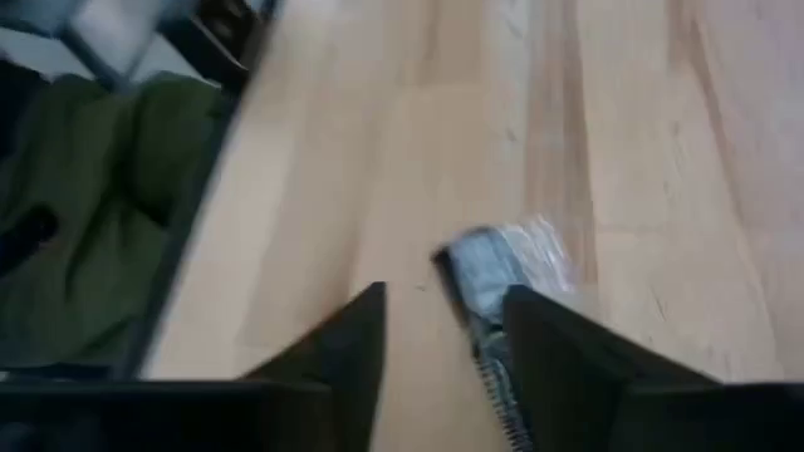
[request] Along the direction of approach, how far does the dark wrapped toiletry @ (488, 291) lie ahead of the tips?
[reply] Approximately 0.027 m
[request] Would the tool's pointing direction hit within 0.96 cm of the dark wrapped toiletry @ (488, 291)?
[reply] No
